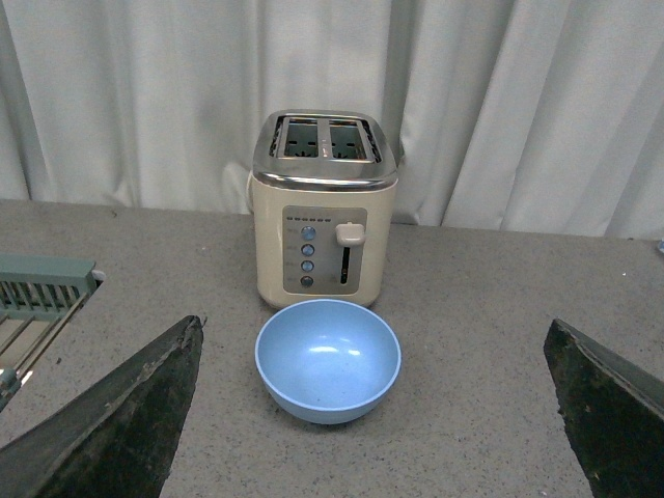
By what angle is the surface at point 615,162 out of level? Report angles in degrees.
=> 89
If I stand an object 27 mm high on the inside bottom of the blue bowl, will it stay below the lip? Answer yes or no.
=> yes
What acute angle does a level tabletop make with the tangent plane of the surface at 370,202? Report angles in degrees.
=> 84
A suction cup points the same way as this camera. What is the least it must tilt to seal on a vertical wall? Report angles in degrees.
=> 32
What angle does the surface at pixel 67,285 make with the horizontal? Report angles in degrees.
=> 86
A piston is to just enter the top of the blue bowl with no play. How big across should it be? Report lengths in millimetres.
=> 130
